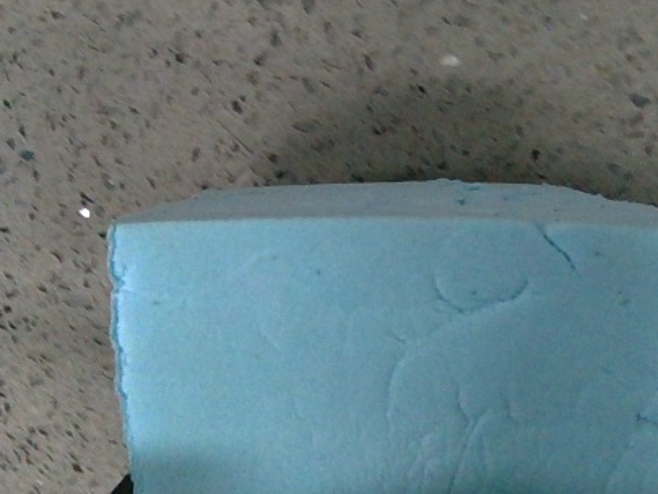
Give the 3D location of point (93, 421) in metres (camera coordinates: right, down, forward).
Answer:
(-0.049, 0.037, 0.136)

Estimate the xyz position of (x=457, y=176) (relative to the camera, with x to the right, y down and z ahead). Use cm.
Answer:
(2.5, -1.4, 12.5)

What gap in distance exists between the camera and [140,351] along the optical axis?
0.062 meters

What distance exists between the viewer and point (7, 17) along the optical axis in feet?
0.423

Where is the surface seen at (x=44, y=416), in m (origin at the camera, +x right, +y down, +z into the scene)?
(-0.060, 0.036, 0.136)

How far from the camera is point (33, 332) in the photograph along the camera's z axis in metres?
0.135

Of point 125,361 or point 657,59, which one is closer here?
point 125,361

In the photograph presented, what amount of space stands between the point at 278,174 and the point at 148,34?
1.49 inches

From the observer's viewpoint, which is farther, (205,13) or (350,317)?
(205,13)

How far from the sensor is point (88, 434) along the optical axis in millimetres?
136

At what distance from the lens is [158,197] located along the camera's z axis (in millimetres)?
130

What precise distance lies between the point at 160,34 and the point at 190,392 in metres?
0.088

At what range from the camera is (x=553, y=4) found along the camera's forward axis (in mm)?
121

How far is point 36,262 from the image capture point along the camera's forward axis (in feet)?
0.437

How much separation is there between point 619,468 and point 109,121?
0.359 feet

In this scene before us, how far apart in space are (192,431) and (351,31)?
87mm

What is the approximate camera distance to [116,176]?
130 mm

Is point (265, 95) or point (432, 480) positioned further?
point (265, 95)

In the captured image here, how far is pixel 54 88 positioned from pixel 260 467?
9.9 cm

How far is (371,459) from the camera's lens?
0.199 ft
